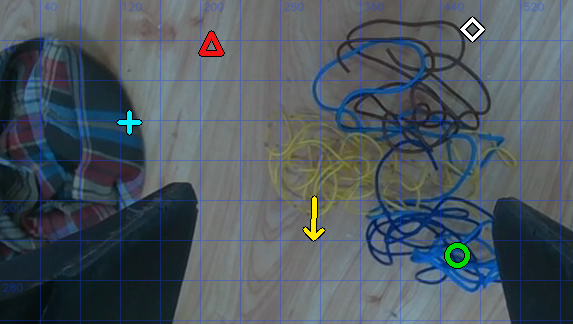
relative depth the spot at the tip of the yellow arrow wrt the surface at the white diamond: 7.2 cm
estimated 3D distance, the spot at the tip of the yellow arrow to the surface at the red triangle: 13.9 cm
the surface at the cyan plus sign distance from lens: 36.8 cm
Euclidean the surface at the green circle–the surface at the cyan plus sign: 22.4 cm
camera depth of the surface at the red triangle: 34.0 cm
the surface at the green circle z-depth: 31.7 cm
